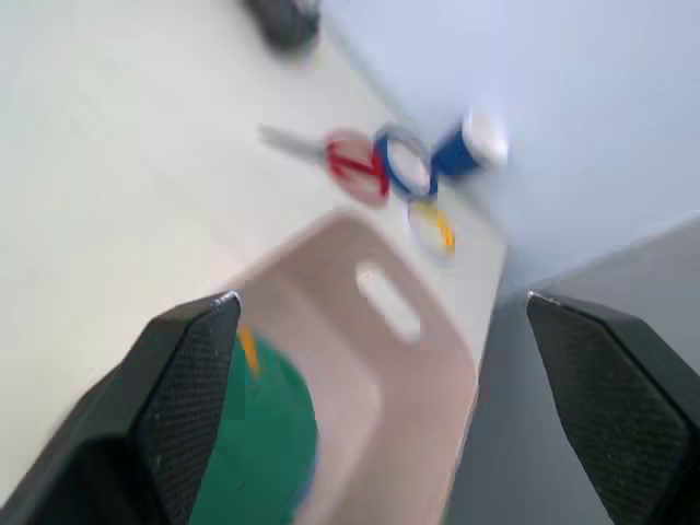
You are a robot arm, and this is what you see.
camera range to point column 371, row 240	29.5 cm
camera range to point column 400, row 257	29.3 cm
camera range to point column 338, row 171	47.6 cm
